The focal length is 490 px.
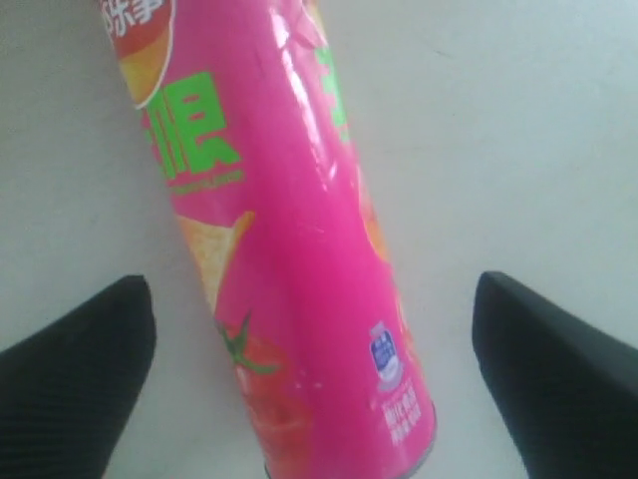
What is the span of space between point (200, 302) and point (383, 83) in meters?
0.119

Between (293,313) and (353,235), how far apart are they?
0.030 metres

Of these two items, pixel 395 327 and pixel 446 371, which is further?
pixel 446 371

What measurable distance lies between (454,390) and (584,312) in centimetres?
8.2

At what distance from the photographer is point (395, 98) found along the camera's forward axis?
0.702 feet

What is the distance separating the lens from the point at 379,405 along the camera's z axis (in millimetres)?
152

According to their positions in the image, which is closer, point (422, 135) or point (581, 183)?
point (422, 135)

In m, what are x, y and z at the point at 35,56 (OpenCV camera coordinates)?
(-0.098, -0.056, 0.172)

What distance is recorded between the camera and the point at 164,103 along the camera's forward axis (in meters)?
0.135

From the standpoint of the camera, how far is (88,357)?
3.52 inches

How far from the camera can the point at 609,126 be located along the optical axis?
0.823 feet

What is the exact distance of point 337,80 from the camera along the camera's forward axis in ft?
0.674

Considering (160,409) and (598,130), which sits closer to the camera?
(160,409)

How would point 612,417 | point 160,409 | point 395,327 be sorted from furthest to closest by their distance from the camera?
point 160,409 → point 395,327 → point 612,417

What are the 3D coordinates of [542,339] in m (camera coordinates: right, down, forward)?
(0.042, 0.023, 0.092)

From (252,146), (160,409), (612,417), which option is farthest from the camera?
(160,409)

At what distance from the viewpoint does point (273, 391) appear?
15.1 centimetres

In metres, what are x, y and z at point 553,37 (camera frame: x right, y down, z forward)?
(0.113, -0.086, 0.237)

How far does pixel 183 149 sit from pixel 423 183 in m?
0.119

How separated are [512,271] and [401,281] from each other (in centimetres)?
6.0

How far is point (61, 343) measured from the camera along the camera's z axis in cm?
9.0

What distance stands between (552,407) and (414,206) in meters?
0.142

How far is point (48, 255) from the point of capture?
17.7cm
